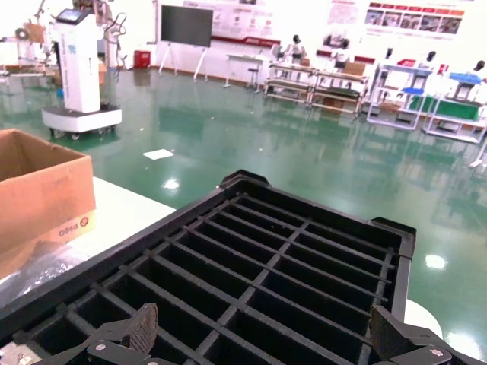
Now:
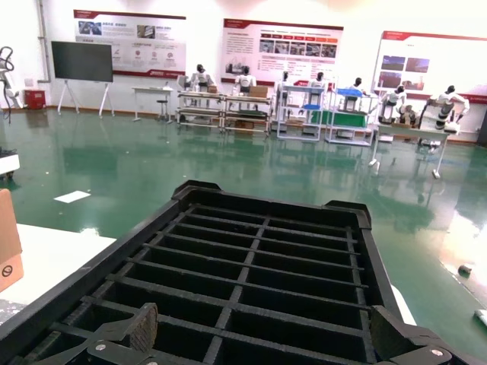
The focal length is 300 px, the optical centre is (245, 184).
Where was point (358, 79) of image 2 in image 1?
[481, 62]
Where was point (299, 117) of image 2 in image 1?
[396, 101]
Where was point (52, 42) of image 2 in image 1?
[162, 6]
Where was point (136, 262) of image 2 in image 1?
[171, 243]
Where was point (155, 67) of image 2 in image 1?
[252, 34]
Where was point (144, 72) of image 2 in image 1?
[240, 39]
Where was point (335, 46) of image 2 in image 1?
[459, 20]
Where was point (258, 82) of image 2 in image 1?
[356, 58]
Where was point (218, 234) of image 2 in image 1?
[253, 229]
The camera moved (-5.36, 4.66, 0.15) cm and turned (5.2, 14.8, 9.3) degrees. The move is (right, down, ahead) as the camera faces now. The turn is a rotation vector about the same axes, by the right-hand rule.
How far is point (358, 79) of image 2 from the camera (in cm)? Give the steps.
In image 1: (481, 62)
Lens distortion: small
Without the rotation = (481, 62) rotated by (-5.2, -14.8, -9.3) degrees = (354, 82)
Disparity in x = 354 - 358 = -4 px, too small to triangulate
Estimated depth: about 572.8 cm
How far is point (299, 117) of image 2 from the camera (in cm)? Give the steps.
In image 1: (396, 101)
Lens distortion: small
Without the rotation = (396, 101) rotated by (-5.2, -14.8, -9.3) degrees = (295, 120)
Disparity in x = 295 - 299 = -4 px, too small to triangulate
Estimated depth: about 608.8 cm
